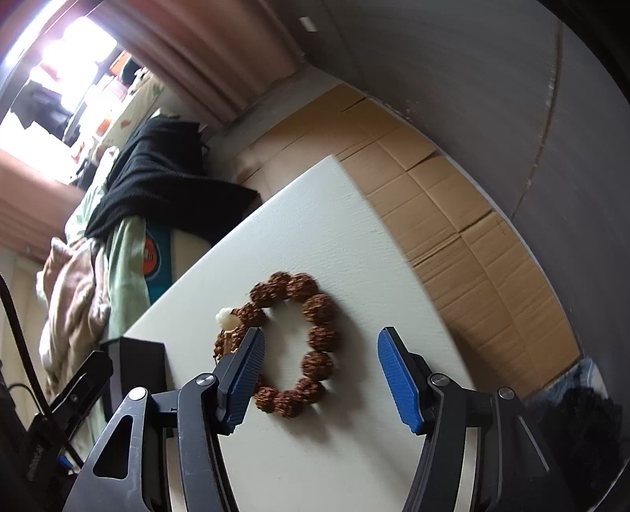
the depth at pixel [280, 195]? -> about 199 millimeters
distance from pixel [289, 406] to pixel [280, 195]? -> about 162 millimeters
What's the depth of pixel [199, 267] in this frame? -> about 228 millimeters
From where the camera is, is pixel [341, 170] the more distant one compared to pixel [438, 129]? (Y/N) -> N
